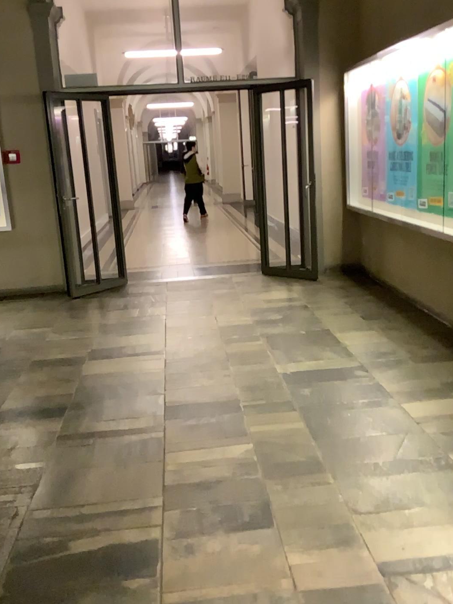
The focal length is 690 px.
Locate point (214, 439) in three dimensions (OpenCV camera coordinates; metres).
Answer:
(-0.06, 0.71, 3.53)

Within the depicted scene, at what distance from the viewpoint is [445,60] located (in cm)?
486

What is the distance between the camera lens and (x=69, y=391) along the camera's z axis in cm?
437

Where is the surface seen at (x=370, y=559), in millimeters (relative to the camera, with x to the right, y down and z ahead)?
(512, 916, 2426)

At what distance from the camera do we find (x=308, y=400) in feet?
13.0

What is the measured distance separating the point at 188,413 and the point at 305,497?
1159 millimetres

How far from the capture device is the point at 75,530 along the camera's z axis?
275 centimetres

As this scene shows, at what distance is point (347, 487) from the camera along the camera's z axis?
2.94 metres

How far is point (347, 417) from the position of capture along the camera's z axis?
370 centimetres

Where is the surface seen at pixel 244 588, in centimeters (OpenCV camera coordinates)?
(6, 97, 232)

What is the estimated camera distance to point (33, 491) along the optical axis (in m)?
3.08

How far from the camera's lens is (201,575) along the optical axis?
2.41 meters

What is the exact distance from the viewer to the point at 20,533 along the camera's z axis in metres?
2.75
